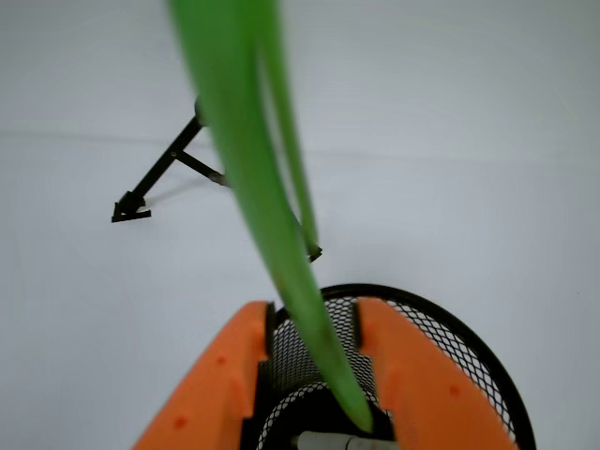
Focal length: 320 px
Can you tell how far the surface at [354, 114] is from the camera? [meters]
0.358 m
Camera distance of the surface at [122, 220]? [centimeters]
28.4 cm
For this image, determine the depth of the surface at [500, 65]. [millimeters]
326 mm
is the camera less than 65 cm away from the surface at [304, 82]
Yes
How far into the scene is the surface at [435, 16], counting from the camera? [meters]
0.299 m
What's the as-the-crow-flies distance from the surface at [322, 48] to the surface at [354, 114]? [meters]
0.075 m
